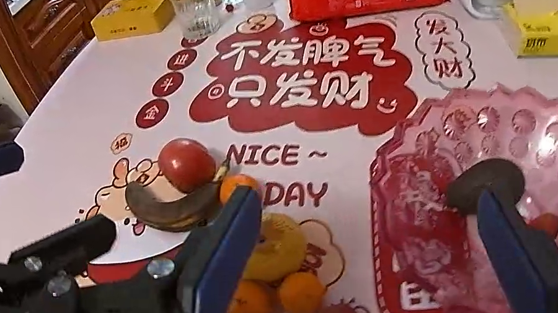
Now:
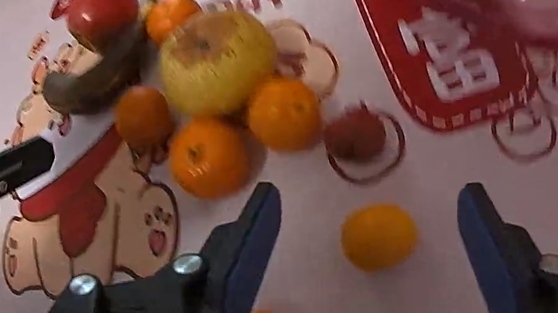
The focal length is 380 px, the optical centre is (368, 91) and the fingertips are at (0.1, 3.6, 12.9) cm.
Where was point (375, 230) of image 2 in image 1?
out of view
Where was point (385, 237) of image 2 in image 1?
out of view
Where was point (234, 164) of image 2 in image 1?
out of view
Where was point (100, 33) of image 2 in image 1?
[183, 182]
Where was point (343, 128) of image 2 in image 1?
[335, 311]
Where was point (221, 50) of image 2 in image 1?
[271, 247]
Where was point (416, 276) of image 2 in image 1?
out of view
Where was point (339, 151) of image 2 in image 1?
out of view
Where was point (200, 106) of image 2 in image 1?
[249, 274]
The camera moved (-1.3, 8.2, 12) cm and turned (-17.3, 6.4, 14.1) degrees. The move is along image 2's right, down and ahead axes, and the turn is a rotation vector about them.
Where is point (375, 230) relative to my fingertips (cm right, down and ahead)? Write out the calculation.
Match in image 1: out of view, so can't triangulate
Depth by eye ≈ 16.1 cm
Right of the camera ≈ 0.3 cm
Down from the camera ≈ 6.2 cm
Offset = (right, down, depth) - fingertips = (0.3, 6.2, 16.1) - (0.1, 3.6, 12.9) = (0.2, 2.6, 3.2) cm
If I closed now, would that point be between the fingertips? no
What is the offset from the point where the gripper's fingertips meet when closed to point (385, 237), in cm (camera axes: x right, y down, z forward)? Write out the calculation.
Match in image 1: out of view, so can't triangulate
Depth by eye ≈ 16.0 cm
Right of the camera ≈ 0.7 cm
Down from the camera ≈ 6.5 cm
Offset = (right, down, depth) - fingertips = (0.7, 6.5, 16.0) - (0.1, 3.6, 12.9) = (0.6, 2.9, 3.1) cm
If I closed now, would that point be between the fingertips? no
